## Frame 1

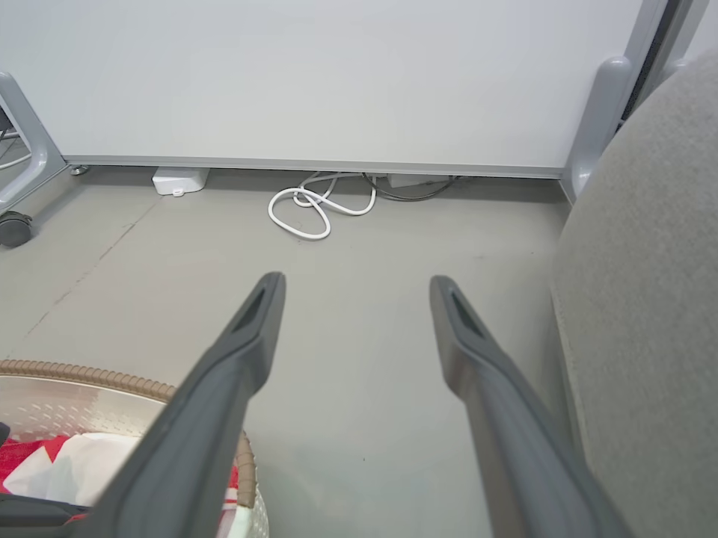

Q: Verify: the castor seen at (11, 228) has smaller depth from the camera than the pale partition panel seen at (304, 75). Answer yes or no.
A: no
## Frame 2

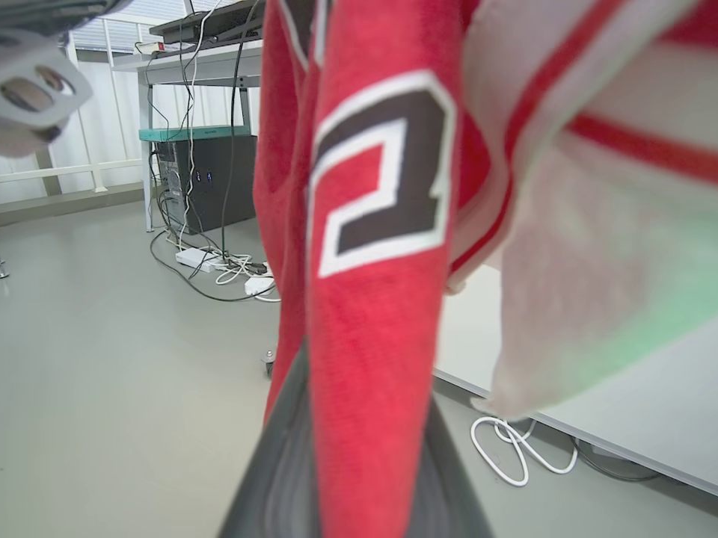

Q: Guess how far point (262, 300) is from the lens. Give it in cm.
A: 127.0 cm from the camera.
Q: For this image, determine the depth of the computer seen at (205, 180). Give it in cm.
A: Estimated at 188.6 cm.
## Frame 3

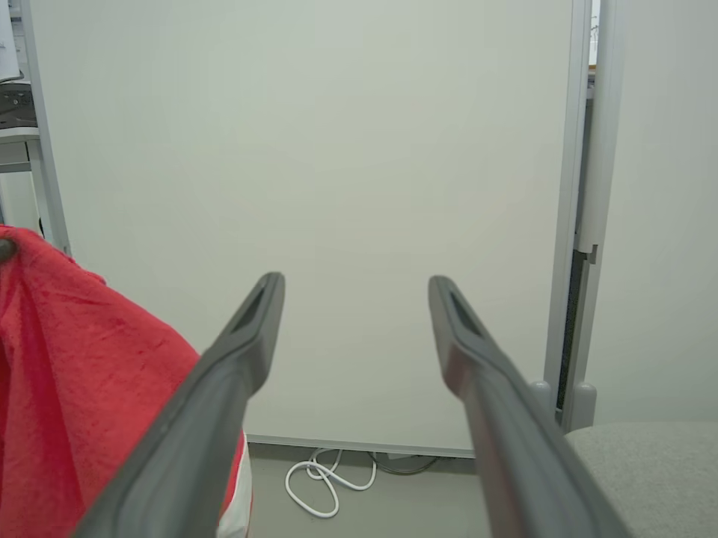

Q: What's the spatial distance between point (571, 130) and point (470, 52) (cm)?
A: Straight line: 20.1 cm.
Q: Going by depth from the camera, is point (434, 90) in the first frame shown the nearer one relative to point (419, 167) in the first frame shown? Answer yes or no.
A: yes
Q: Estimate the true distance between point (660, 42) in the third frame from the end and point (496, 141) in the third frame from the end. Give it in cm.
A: Somewhere around 22.6 cm.
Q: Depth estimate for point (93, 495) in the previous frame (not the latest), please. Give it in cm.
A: The depth is 61.6 cm.
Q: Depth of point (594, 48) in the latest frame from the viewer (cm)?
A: It's roughly 54.6 cm from the lens.
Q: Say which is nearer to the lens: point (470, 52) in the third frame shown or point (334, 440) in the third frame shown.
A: Point (470, 52) in the third frame shown is nearer.
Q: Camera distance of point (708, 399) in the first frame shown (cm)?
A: Roughly 14.5 cm from the viewpoint.
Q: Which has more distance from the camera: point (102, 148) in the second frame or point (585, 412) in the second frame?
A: I think point (102, 148) in the second frame.
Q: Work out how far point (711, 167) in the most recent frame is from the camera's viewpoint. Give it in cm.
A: 55.0 cm from the camera.
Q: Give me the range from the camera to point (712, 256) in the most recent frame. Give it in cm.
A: 58.4 cm, roughly.
